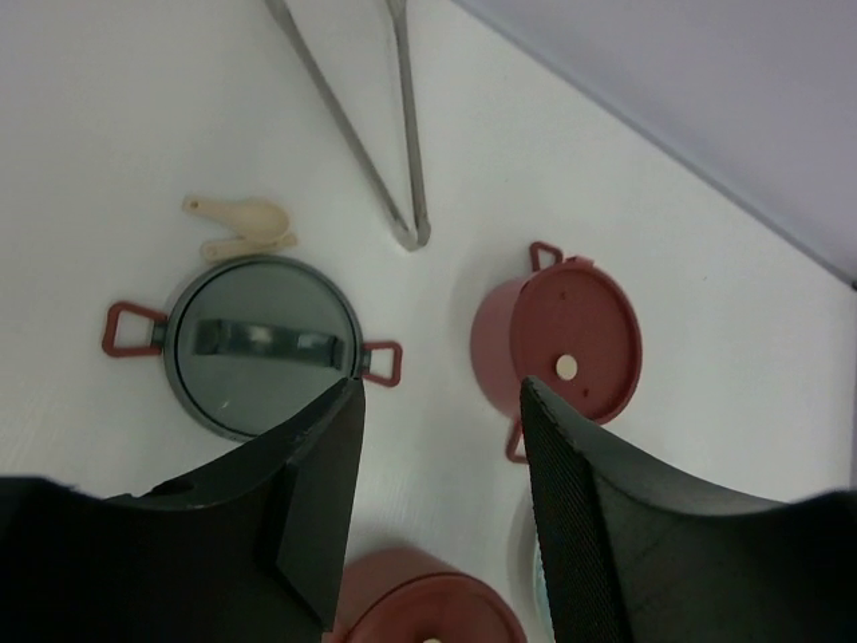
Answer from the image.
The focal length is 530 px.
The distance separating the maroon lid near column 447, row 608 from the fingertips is 0.253 m.
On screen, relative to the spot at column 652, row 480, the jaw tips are higher.
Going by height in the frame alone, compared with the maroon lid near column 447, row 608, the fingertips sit higher.
